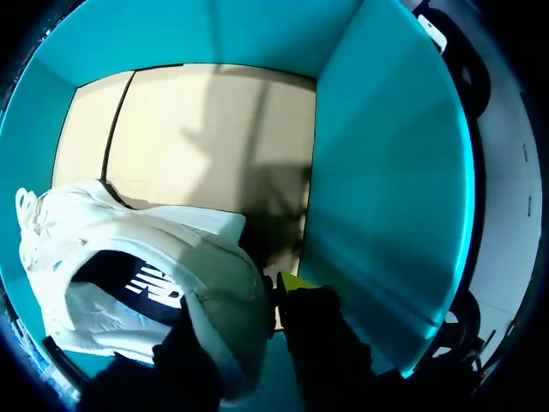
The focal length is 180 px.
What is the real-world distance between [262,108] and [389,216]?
13.9 centimetres

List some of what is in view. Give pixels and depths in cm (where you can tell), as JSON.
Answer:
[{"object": "box wall", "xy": [386, 197], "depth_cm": 6.4}, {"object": "shoe", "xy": [232, 293]}]

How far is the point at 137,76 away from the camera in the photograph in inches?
5.09

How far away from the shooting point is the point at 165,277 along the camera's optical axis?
0.331 ft

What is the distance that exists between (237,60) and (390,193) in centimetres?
17.6

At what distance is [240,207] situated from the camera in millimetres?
151

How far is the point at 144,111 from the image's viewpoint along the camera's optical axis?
0.135 m

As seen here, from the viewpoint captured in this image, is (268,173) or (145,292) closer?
(145,292)

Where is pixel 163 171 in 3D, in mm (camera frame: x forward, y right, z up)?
(141, -93, 30)

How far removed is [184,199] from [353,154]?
0.437ft

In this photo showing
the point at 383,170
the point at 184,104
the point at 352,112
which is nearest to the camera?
the point at 383,170

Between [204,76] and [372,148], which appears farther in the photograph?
[204,76]

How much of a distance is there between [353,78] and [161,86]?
0.178 m

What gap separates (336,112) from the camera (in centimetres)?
11.2

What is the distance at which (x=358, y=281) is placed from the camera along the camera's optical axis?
74mm

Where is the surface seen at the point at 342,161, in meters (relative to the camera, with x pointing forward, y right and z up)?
(0.104, 0.047, 0.026)

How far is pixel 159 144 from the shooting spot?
0.140m

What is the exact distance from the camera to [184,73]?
0.137 metres
